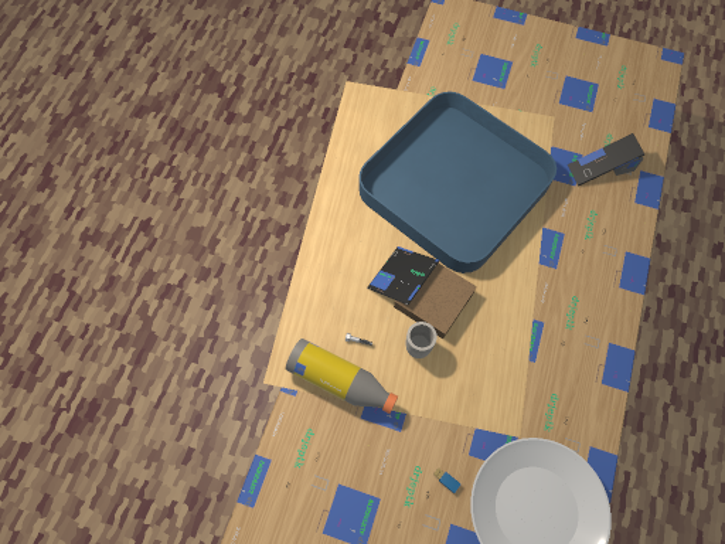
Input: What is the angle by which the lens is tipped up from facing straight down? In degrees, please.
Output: 23°
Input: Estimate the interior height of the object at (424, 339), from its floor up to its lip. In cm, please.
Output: 5 centimeters
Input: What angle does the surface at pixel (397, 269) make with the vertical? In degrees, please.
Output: 62°
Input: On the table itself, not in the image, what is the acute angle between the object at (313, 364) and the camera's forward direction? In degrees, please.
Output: 64°
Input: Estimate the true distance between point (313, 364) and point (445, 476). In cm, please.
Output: 26 centimeters
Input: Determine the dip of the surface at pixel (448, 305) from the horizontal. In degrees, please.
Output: 0°
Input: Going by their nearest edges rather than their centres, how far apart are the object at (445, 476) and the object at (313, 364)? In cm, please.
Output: 11 centimeters
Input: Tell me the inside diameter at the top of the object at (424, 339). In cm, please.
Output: 4 centimeters
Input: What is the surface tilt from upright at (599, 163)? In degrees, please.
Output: 63°
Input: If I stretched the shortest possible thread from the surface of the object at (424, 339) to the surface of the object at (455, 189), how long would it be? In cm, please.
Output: 13 centimeters
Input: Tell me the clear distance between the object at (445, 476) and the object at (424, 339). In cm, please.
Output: 17 centimeters
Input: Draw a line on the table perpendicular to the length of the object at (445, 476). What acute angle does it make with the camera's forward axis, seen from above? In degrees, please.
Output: 39°
